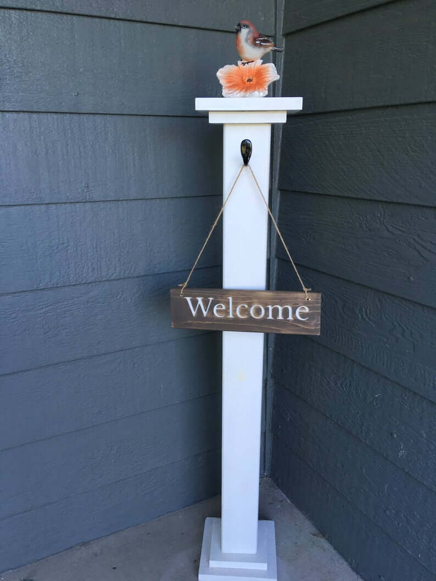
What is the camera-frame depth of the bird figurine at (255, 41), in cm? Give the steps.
Edge pixels: (236, 49), (282, 49)
Actual size across the line of sight: about 10.8 cm
Size in the image = 282 - 236 = 46 px
Focal length: about 490 px
Distance = focal length * actual size / size in the image = 490 * 10.8 / 46 = 115.0 cm
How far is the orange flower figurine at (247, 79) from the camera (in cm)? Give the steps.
Edge pixels: (216, 77), (279, 75)
Actual size across the line of sight: about 14.8 cm
Size in the image = sqrt((279 - 216)^2 + (77 - 75)^2) = 63 px
Distance = focal length * actual size / size in the image = 490 * 14.8 / 63 = 115.1 cm
